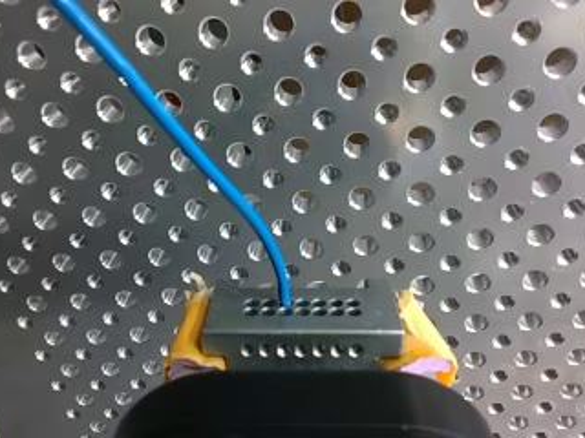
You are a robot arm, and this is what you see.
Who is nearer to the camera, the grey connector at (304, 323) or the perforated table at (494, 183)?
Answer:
Comparing the grey connector at (304, 323) and the perforated table at (494, 183), the smaller distance from the camera belongs to the grey connector.
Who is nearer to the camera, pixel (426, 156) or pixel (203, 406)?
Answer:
Comparing pixel (426, 156) and pixel (203, 406), the smaller distance from the camera belongs to pixel (203, 406).
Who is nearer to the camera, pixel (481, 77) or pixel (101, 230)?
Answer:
Comparing pixel (481, 77) and pixel (101, 230), the smaller distance from the camera belongs to pixel (481, 77).
